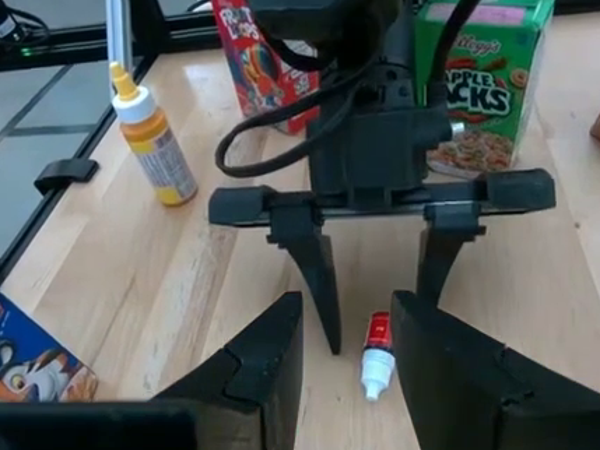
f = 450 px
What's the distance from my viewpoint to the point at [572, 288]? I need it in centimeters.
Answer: 26.7 centimeters.
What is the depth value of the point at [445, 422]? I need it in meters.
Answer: 0.074 meters.
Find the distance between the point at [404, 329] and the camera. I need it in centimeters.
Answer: 9.3 centimeters.
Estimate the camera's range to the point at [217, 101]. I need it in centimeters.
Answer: 48.9 centimeters.
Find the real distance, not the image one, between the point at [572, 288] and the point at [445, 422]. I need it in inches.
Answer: 9.4 inches.
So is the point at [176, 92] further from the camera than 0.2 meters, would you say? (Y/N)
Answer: Y.
